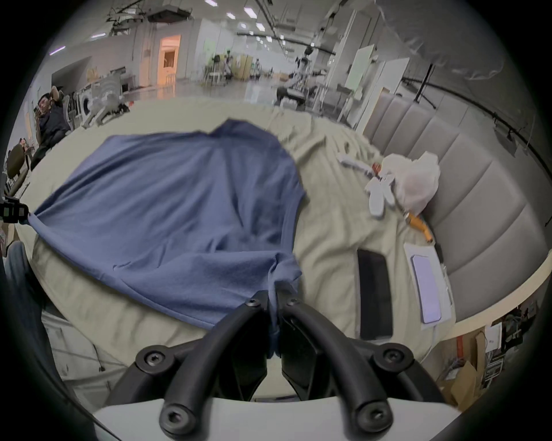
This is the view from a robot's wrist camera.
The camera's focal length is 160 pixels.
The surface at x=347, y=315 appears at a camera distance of 19.7 centimeters.
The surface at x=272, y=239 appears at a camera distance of 25.2 centimeters.
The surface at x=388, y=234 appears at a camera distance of 32.3 centimeters.
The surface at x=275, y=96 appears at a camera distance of 363.0 centimeters.
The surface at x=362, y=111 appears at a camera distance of 249.5 centimeters.
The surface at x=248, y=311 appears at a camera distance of 7.5 centimeters.
